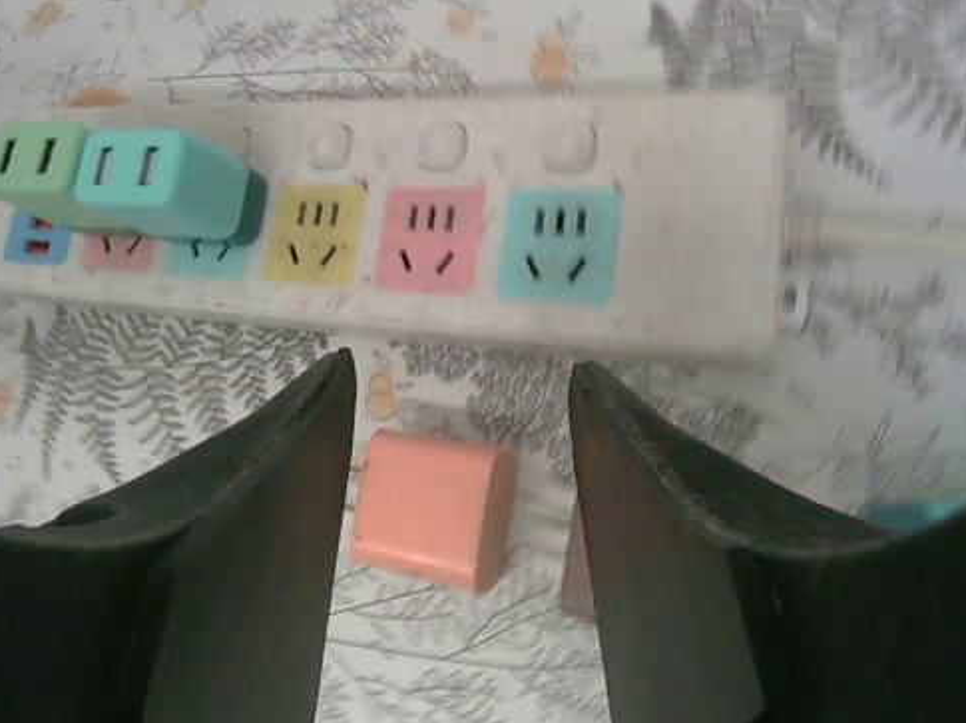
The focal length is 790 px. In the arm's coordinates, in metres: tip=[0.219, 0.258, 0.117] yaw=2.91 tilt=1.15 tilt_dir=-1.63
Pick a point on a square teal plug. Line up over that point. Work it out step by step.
Square teal plug: at (162, 182)
Going straight down, the gripper lands at: (594, 417)
Gap right in the picture ≈ -0.108 m
Gap up in the picture ≈ 0.066 m
Picture right, in the arm's axes = (cos(yaw), sin(yaw)) = (cos(2.91), sin(2.91)) = (-0.973, 0.230)
Picture up, in the arm's axes = (-sin(yaw), cos(yaw)) = (-0.230, -0.973)
Move = gap right × picture right + gap up × picture up = -0.108 × (-0.973, 0.230) + 0.066 × (-0.230, -0.973) = (0.090, -0.089) m
Target = tip + move = (0.219, 0.258) + (0.090, -0.089) = (0.309, 0.169) m
Distance to move = √(0.090² + (-0.089)²) = 0.127 m
Lined up to begin with (within 0.02 m)? 0.127 ≥ 0.02, so no
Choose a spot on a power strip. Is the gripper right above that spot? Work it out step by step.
Power strip: at (582, 226)
Going straight down, the gripper lands at: (594, 417)
Gap right in the picture ≈ 0.006 m
Gap up in the picture ≈ 0.053 m
Picture right, in the arm's axes = (cos(yaw), sin(yaw)) = (cos(2.91), sin(2.91)) = (-0.973, 0.230)
Picture up, in the arm's axes = (-sin(yaw), cos(yaw)) = (-0.230, -0.973)
Move = gap right × picture right + gap up × picture up = 0.006 × (-0.973, 0.230) + 0.053 × (-0.230, -0.973) = (-0.018, -0.050) m
Target = tip + move = (0.219, 0.258) + (-0.018, -0.050) = (0.201, 0.208) m
Distance to move = √((-0.018)² + (-0.050)²) = 0.053 m
Lined up (within 0.02 m)? 0.053 ≥ 0.02, so no
